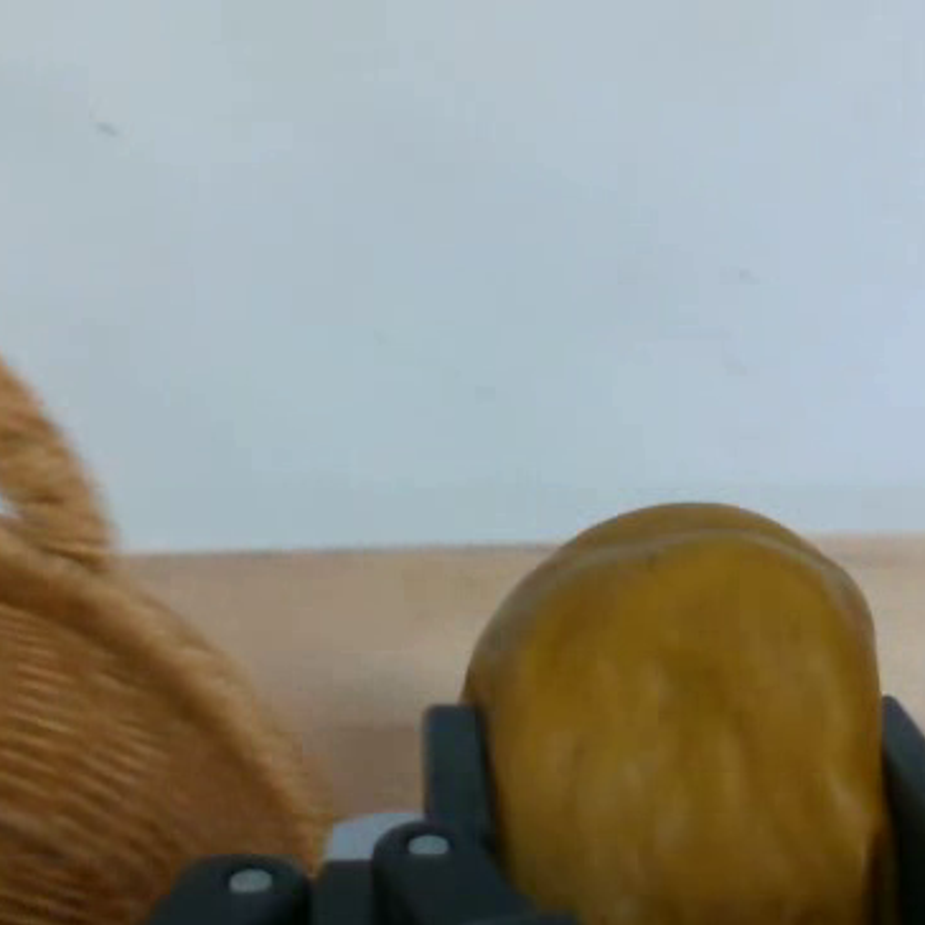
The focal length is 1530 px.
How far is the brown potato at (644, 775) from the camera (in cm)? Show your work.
Actual size ≈ 4.2 cm
Edges: (497, 792), (881, 748)
Size in the image = √((881 − 497)² + (792 − 748)²) = 387 px
Distance = focal length × actual size ÷ size in the image = 1530 × 4.2 ÷ 387 = 16.6 cm
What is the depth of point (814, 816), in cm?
16.3
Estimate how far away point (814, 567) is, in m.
0.177
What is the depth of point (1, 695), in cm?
31.4
